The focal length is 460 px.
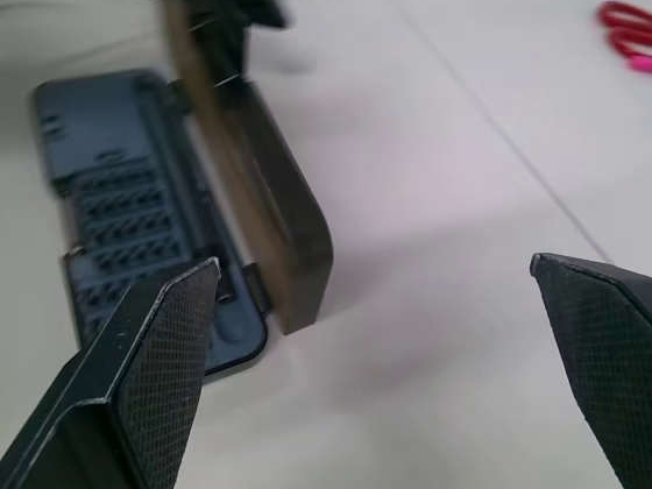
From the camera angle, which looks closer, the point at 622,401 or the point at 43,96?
the point at 622,401

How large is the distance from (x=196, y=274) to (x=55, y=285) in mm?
165

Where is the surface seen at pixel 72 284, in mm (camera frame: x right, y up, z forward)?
(-118, -19, 210)

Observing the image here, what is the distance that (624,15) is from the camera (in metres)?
0.487

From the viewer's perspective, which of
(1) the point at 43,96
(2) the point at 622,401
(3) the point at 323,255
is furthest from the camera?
(1) the point at 43,96

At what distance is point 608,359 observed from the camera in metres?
0.076

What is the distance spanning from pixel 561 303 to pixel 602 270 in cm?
1.2

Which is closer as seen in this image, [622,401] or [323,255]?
[622,401]

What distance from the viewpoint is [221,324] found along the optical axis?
0.690 feet

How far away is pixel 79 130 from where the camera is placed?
259 millimetres

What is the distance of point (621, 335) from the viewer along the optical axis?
72 mm

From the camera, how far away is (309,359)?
22.1cm

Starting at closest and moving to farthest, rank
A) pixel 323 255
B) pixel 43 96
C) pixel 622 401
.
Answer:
pixel 622 401 < pixel 323 255 < pixel 43 96

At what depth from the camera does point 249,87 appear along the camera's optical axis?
0.704ft

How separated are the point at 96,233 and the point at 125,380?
190 mm

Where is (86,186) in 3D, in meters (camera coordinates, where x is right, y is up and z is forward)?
(-0.128, 0.031, 0.240)

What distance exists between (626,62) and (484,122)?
20.0cm

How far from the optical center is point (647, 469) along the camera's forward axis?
6.8 cm

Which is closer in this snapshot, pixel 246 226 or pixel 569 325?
pixel 569 325

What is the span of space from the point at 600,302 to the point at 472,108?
1.064ft

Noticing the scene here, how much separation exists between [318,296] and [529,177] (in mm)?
214

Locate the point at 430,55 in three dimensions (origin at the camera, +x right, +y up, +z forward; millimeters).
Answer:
(90, 164, 402)

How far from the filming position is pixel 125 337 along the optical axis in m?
0.064
